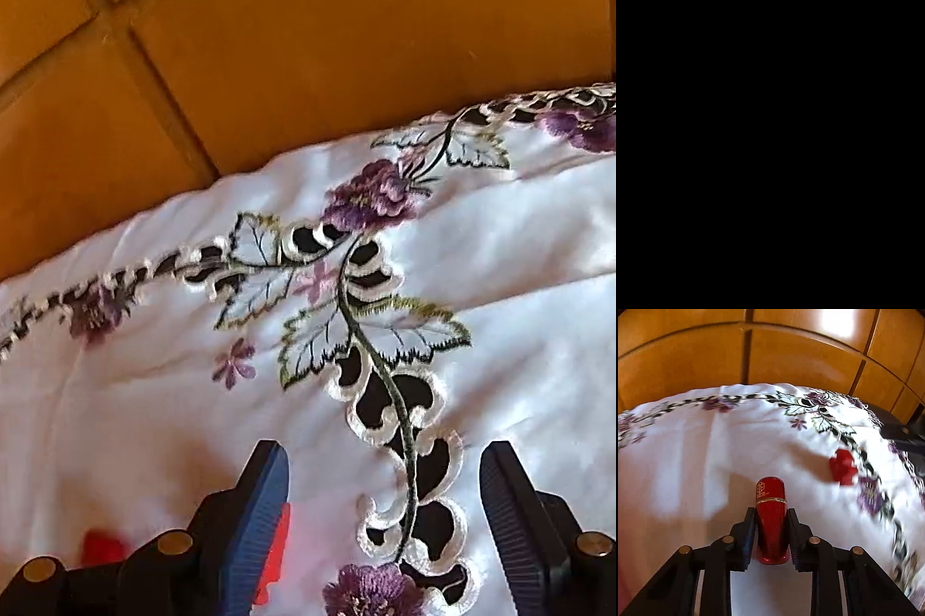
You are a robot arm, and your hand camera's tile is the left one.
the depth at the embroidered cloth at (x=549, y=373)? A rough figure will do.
7 inches.

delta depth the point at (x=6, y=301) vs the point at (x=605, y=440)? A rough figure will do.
10 inches.

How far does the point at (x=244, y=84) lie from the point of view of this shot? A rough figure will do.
14 inches.

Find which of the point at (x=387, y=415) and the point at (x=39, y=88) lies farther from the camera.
The point at (x=39, y=88).

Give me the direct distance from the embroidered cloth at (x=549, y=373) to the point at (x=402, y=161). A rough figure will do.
7 inches.

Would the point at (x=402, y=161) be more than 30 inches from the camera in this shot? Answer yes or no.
No.

